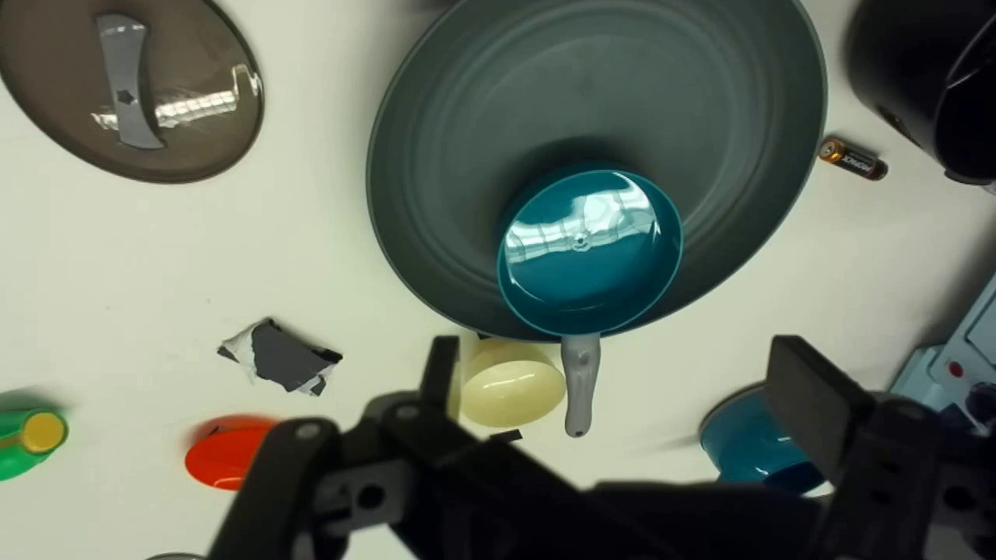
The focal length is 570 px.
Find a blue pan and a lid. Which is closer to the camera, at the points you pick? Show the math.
Blue pan: at (589, 250), depth: about 37.0 cm
Lid: at (129, 72), depth: about 27.1 cm
Comparison: 27.1 < 37.0
Closer: lid
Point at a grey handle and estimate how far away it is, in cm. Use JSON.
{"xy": [579, 347], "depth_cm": 38.5}
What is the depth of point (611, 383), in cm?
50.3
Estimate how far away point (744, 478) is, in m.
0.51
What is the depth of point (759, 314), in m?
0.47
